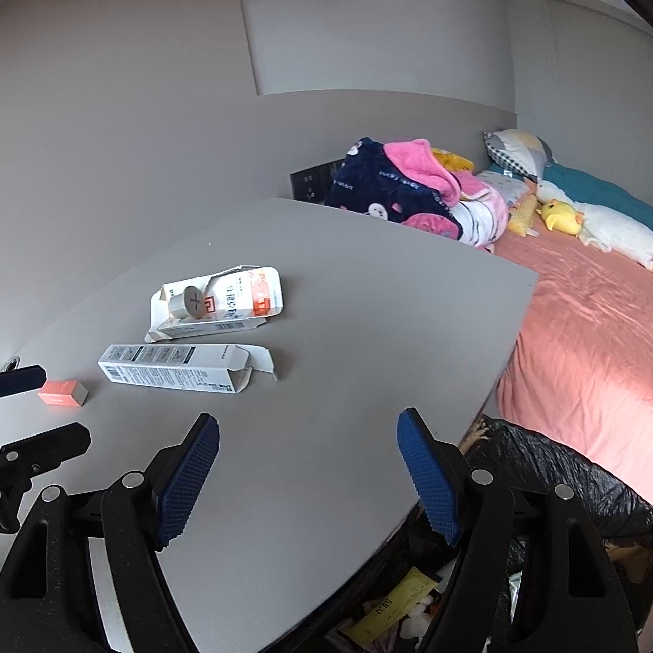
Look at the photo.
- which way must the long white carton at pixel <206, 368> travel sideways to end up centred in the photo?
= right
- If the black bin bag at pixel <521, 456> were picked up and set down at the long white carton at pixel <206, 368>, which way would it have moved across the image: left or right?
= left
- Does the long white carton at pixel <206, 368> come in narrower than 5.7cm?
= yes
